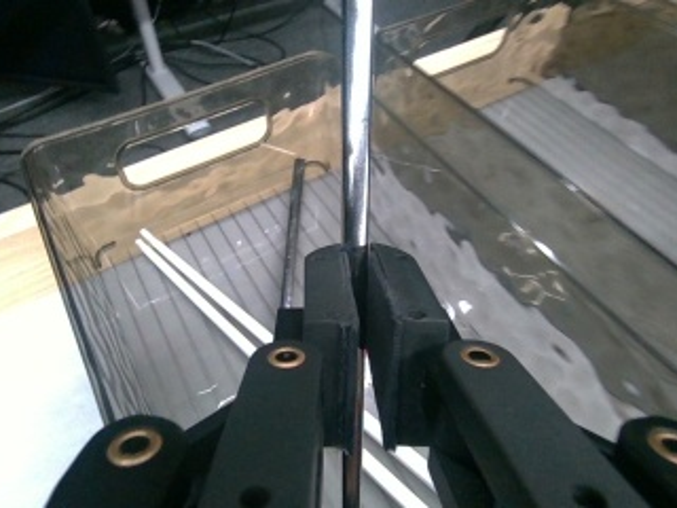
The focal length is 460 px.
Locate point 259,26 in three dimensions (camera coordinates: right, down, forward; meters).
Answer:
(-0.292, -0.830, 1.657)

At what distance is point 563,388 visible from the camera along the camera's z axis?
0.204m

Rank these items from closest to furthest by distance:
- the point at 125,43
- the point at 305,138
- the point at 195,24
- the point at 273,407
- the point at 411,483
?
the point at 273,407 < the point at 411,483 < the point at 305,138 < the point at 125,43 < the point at 195,24

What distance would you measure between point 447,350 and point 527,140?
0.940ft

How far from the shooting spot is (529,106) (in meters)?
0.343

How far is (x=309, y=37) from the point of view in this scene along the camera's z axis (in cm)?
162.9

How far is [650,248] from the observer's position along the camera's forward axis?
0.171 metres

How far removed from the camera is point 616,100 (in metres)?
0.316

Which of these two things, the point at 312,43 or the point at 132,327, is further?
the point at 312,43

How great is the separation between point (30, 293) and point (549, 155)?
324 millimetres

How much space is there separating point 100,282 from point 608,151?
1.070 ft

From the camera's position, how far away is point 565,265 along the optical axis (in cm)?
20.4

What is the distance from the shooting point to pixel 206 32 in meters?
1.614

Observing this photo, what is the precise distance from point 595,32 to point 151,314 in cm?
33.1

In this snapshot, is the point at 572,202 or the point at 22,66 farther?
the point at 22,66

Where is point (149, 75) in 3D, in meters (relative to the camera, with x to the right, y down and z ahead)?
(-0.609, -0.574, 1.438)

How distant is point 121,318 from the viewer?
0.225 metres
